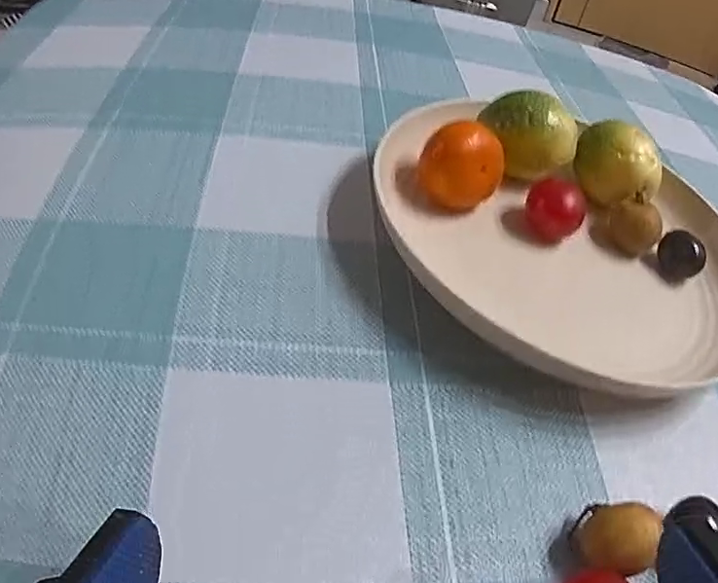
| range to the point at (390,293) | 25.9 cm |
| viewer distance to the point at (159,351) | 21.7 cm |
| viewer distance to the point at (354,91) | 38.6 cm |
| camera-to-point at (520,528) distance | 19.0 cm |
